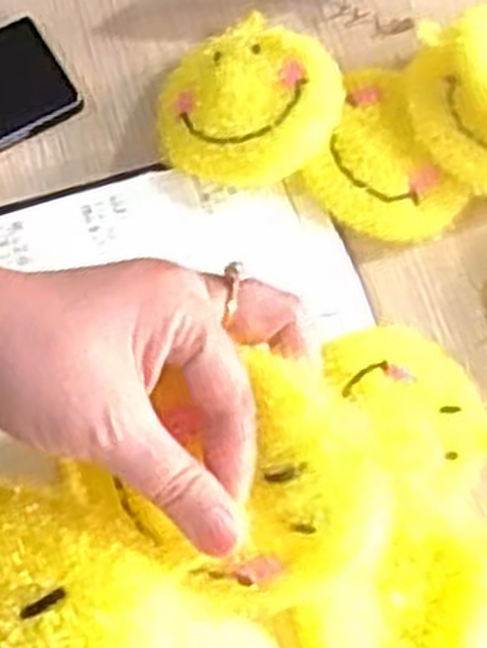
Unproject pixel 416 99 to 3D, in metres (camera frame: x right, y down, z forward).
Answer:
(0.106, -0.137, 0.650)

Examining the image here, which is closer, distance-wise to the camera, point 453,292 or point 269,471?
point 269,471

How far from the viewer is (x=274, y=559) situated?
382 millimetres

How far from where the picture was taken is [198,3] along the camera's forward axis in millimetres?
698

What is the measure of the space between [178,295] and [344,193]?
0.324m

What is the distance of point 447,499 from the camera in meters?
0.597

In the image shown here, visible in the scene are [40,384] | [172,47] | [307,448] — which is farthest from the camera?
[172,47]

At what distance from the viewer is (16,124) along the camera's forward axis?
0.646 m

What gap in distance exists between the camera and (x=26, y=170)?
2.159 ft

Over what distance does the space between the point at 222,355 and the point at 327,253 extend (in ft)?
1.020

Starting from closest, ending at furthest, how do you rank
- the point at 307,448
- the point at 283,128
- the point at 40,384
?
the point at 40,384
the point at 307,448
the point at 283,128

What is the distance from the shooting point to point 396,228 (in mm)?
654

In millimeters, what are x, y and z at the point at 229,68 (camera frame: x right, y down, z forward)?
(-8, -156, 637)

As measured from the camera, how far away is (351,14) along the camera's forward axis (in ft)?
2.319

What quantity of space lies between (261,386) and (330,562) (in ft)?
0.224

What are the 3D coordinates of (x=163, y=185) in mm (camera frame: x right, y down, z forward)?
(-49, -85, 647)

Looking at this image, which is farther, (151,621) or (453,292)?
(453,292)

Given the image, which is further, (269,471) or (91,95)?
(91,95)

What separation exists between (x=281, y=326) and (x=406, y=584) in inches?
10.15

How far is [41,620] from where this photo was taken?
1.098 ft

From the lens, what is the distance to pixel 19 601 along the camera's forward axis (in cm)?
33.6

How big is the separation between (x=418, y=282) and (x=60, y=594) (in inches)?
14.88

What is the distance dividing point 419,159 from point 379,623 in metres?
0.262
